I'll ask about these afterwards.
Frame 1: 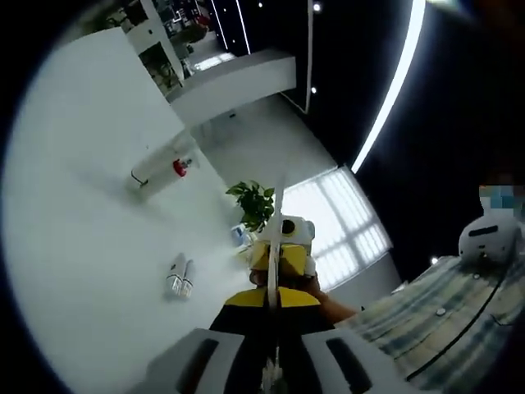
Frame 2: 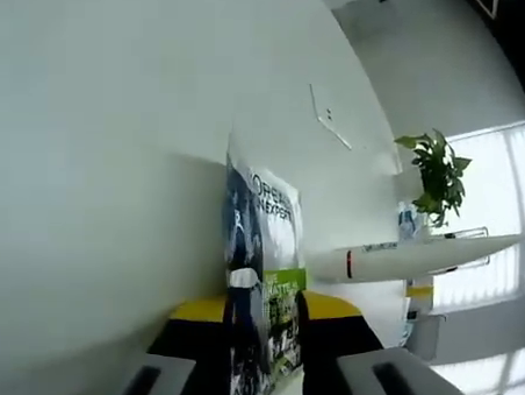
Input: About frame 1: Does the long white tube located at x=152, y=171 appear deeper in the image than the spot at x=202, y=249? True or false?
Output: false
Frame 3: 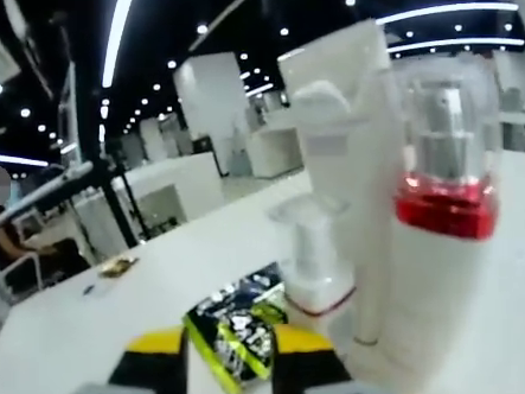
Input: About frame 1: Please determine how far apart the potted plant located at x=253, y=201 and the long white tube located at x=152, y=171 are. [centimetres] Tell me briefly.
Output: Roughly 87 cm in a straight line.
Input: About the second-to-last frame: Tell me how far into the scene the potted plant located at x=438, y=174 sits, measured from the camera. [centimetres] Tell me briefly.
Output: Maybe 81 cm.
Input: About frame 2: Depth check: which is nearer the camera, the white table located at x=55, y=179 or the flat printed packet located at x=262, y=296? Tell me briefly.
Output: The white table is closer to the camera.
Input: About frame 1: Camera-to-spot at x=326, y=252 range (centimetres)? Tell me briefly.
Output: Maybe 253 cm.
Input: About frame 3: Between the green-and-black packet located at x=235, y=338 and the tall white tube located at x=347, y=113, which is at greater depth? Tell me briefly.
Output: The green-and-black packet is the farther one.
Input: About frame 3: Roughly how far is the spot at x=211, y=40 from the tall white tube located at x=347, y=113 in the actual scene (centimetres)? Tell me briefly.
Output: Best guess: 485 cm.
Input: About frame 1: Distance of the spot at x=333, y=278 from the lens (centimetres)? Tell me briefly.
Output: Maybe 240 cm.
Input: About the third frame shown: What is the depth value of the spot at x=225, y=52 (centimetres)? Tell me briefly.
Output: Close to 434 cm.
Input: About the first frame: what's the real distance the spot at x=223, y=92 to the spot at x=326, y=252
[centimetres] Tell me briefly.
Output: Just about 300 cm.
